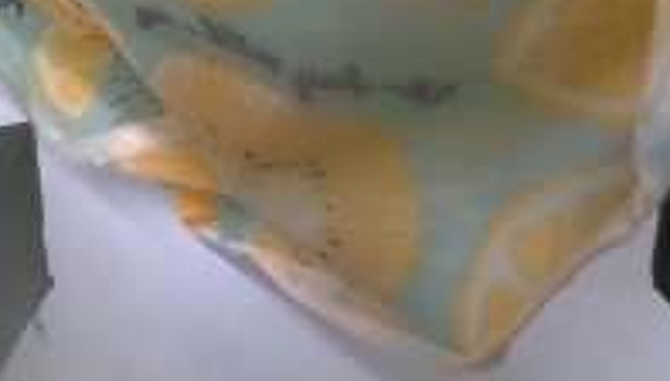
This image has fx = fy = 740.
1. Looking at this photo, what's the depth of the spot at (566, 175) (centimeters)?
9.2
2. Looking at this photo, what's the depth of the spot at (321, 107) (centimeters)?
8.4
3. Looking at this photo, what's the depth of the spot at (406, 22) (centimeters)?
8.8
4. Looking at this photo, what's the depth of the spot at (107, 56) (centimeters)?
14.9
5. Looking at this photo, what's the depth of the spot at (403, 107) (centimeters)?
8.4
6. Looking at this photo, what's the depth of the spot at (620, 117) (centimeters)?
8.4
